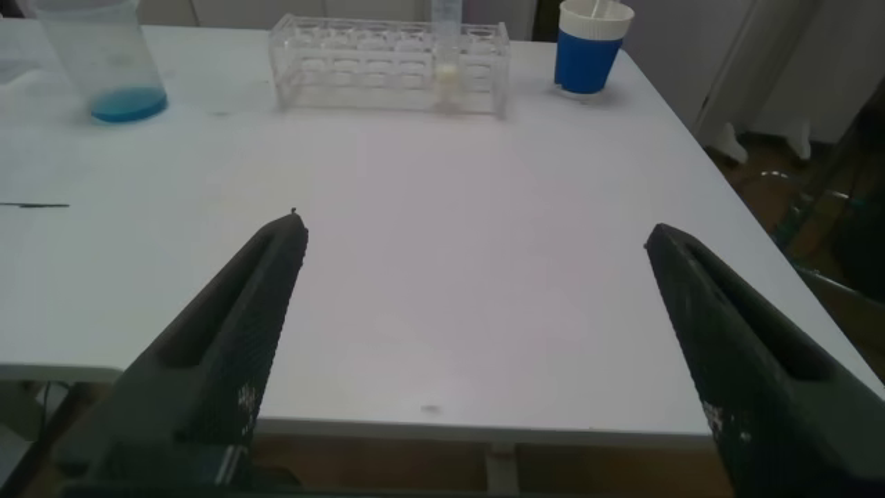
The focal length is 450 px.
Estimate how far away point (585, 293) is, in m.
0.303
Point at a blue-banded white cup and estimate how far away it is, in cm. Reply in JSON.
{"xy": [595, 20], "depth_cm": 44.9}
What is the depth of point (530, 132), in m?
0.456
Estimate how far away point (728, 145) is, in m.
1.669
